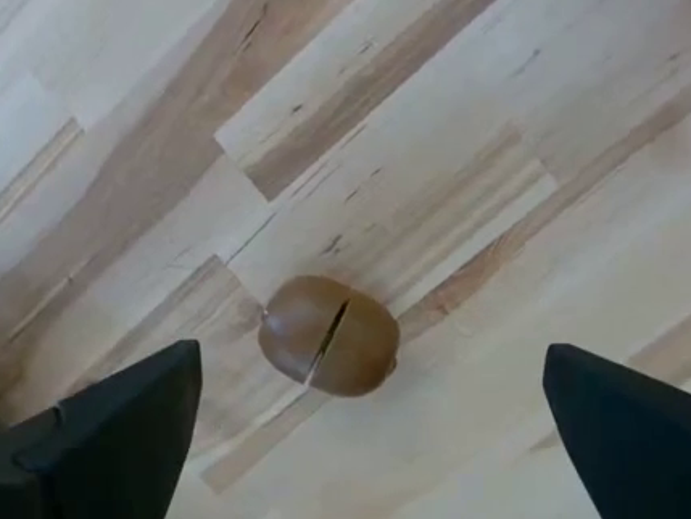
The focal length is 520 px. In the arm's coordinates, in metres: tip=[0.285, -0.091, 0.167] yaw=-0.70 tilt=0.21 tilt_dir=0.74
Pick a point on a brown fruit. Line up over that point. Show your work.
Brown fruit: pixel (327, 332)
Spot straight below the gripper: (334, 270)
Offset right in the picture ≈ -0.005 m
Offset up in the picture ≈ -0.024 m
Picture right, in the arm's axes = (cos(yaw), sin(yaw)) = (cos(-0.70), sin(-0.70)) = (0.765, -0.644)
Picture up, in the arm's axes = (-sin(yaw), cos(yaw)) = (0.644, 0.765)
Move = offset right × picture right + offset up × picture up = -0.005 × (0.765, -0.644) + (-0.024) × (0.644, 0.765) = (-0.019, -0.015) m
Target = tip + move = (0.285, -0.091) + (-0.019, -0.015) = (0.266, -0.106) m
Length of the move = √((-0.019)² + (-0.015)²) = 0.024 m
Lined up before moving (within 0.02 m)? 0.024 ≥ 0.02, so no
